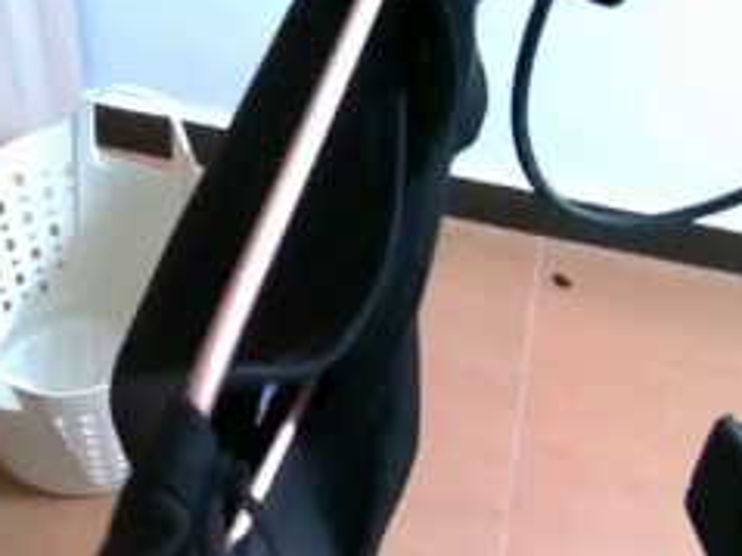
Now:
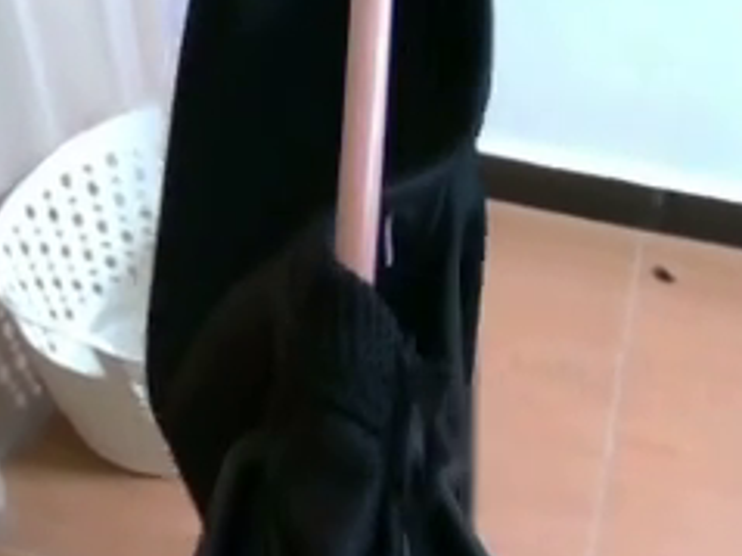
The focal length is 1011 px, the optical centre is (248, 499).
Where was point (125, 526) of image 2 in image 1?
[40, 547]
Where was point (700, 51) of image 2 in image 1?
[594, 69]
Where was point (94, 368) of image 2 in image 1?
[11, 402]
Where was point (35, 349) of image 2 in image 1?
out of view
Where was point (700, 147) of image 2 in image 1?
[594, 158]
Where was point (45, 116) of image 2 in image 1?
out of view
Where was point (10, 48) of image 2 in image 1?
out of view
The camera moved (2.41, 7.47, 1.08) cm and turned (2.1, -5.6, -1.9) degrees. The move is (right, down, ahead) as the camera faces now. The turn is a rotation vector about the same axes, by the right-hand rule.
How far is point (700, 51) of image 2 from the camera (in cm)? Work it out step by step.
In image 1: (594, 69)
Lens distortion: small
Without the rotation = (594, 69) rotated by (-2.1, 5.6, 1.9) degrees = (716, 110)
Shift in y = 110 - 51 = 59 px
Pixels from centre = 110 - 499 = -389 px
Depth = (focal length · move down - pixels from centre · move ahead) / shift = (1011 · 7.47 - (-389) · 1.08) / 59 = (7552.17 - (-420.12)) / 59 = 7972.29 / 59 = 135.1 cm
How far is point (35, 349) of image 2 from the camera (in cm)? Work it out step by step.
In image 1: out of view, so can't triangulate
Depth by eye ≈ 120.8 cm
